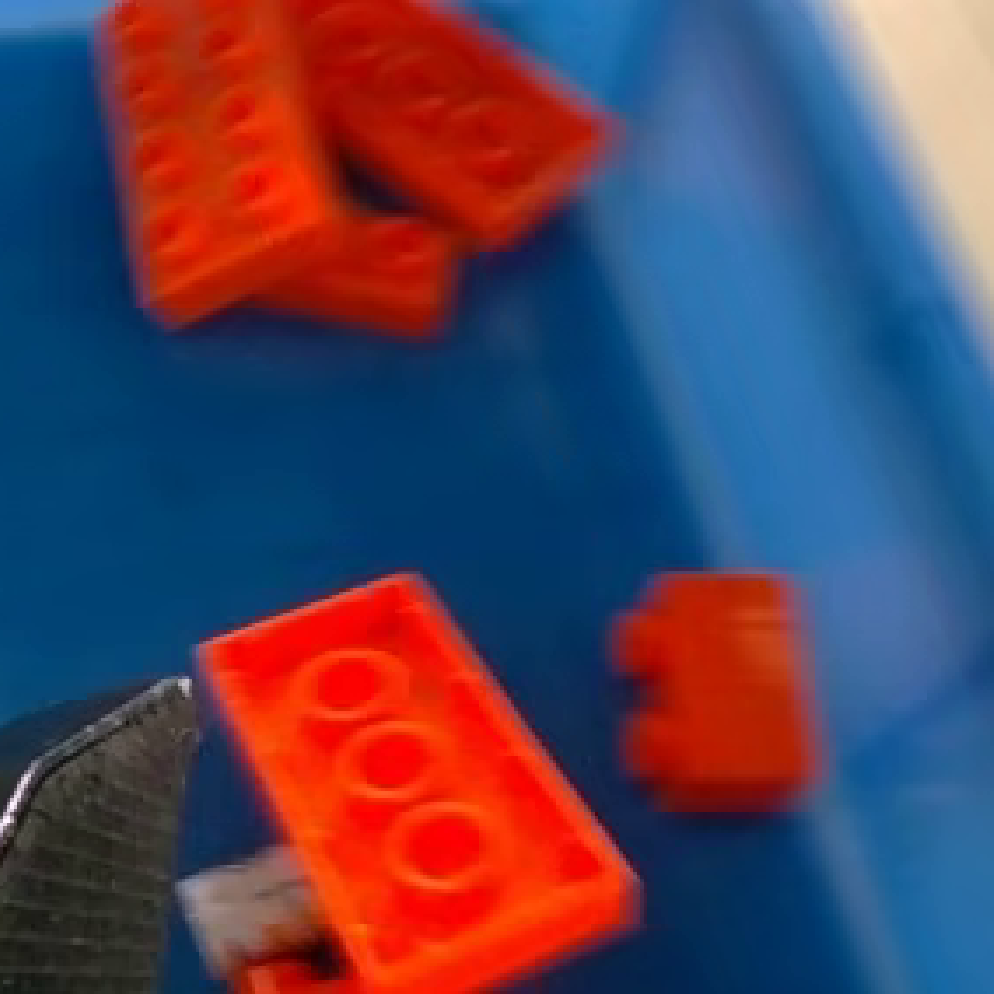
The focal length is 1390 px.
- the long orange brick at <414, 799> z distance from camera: 6 in.
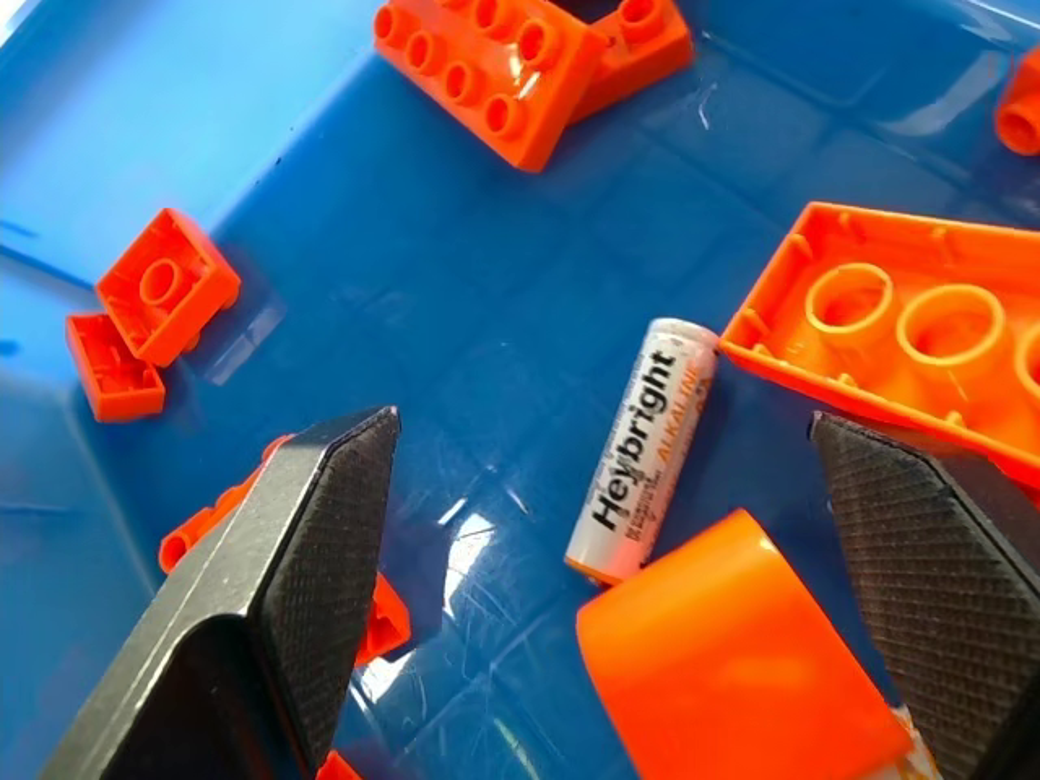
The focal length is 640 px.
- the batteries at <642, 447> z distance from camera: 5 in.
